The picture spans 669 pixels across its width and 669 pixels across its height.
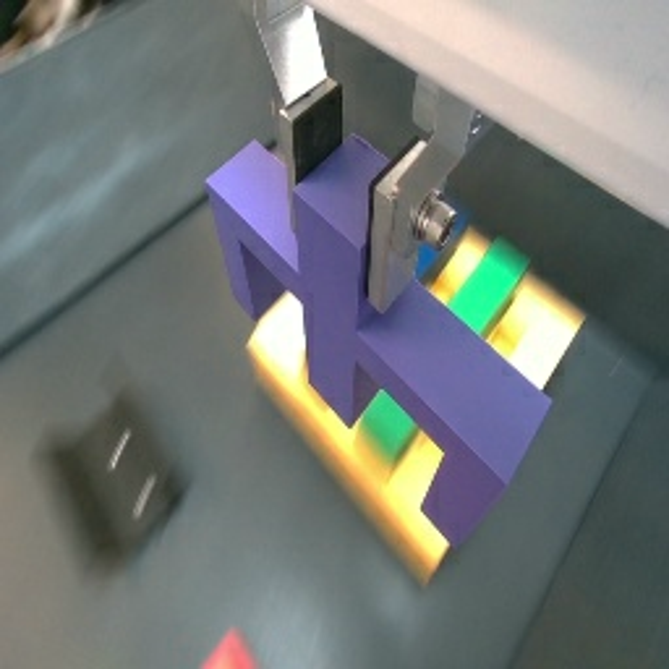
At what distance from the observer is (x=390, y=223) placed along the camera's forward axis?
0.12 m

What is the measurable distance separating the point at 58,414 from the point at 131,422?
12.0cm

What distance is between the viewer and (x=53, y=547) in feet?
1.25

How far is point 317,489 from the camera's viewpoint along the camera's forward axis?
0.39 m

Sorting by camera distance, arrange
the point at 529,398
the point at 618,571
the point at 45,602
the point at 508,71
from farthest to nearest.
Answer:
the point at 45,602
the point at 618,571
the point at 529,398
the point at 508,71

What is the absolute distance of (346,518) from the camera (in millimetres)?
381

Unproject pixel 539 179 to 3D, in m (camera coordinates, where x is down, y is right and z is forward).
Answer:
(-0.126, 0.230, 0.438)

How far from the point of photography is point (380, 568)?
0.36 m

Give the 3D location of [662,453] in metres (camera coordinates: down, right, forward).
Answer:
(0.079, 0.298, 0.359)

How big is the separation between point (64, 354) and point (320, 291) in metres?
0.44

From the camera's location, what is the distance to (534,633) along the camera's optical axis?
0.32 metres

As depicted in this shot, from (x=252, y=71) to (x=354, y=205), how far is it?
1.833ft

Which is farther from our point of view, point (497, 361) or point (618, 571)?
point (618, 571)

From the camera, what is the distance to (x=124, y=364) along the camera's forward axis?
46.7 centimetres

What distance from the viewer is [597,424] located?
411 mm

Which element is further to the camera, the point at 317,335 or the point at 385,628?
the point at 385,628

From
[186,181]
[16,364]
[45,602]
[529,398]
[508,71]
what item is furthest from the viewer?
[186,181]

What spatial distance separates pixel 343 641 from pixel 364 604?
0.03m

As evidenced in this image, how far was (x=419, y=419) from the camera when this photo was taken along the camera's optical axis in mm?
152

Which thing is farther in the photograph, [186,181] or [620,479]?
[186,181]

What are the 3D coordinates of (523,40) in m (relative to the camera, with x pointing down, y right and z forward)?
(-0.033, 0.030, 0.061)

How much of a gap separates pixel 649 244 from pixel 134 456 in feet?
1.73

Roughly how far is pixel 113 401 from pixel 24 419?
0.10 m
